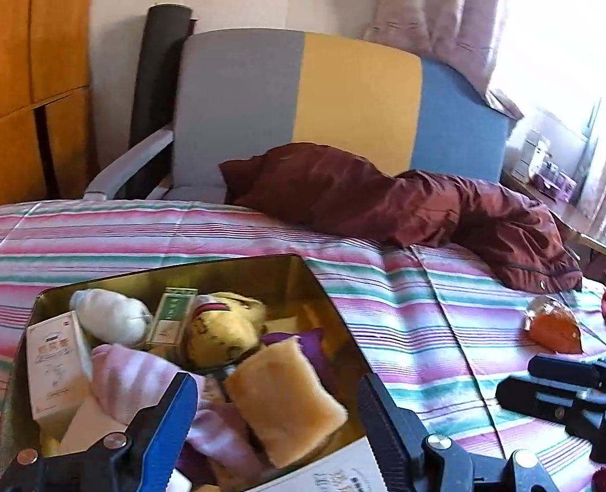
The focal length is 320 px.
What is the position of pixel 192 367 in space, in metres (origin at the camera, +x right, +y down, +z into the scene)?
(-0.089, 0.096, 0.231)

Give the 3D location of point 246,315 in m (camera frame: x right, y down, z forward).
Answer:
(-0.048, 0.058, 0.259)

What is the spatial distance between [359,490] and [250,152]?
0.927 m

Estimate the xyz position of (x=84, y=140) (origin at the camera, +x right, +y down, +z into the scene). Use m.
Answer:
(-0.863, -0.465, 1.022)

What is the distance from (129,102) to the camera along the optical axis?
3.465 feet

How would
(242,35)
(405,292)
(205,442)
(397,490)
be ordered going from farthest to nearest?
(242,35), (405,292), (205,442), (397,490)

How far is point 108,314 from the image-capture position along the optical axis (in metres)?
0.222

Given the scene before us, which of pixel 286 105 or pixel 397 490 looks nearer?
pixel 397 490

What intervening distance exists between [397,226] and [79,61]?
4.264 ft

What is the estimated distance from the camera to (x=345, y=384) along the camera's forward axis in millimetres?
235

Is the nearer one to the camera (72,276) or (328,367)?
(328,367)

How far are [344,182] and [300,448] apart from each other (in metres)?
0.350

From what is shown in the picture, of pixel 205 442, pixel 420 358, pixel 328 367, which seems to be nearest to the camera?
pixel 205 442

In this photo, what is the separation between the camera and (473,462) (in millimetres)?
56

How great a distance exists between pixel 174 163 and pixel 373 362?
90.1 cm

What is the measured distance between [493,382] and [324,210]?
0.309 m

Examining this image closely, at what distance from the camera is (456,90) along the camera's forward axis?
87.2 centimetres

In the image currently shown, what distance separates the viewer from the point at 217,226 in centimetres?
43.8

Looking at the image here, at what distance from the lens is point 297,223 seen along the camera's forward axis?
18.23 inches

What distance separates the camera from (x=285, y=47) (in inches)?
32.68

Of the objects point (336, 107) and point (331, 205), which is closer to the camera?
point (331, 205)

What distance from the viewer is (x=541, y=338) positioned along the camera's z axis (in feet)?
1.118

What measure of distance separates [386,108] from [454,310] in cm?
72.8
